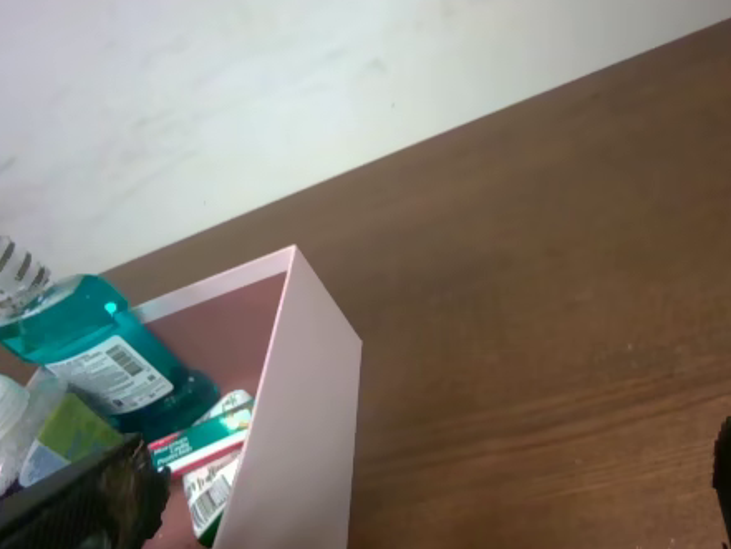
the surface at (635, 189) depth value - 0.376m.
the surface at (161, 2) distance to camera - 0.545m.
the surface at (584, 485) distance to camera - 0.237m.
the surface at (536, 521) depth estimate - 0.236m.
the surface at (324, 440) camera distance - 0.287m.
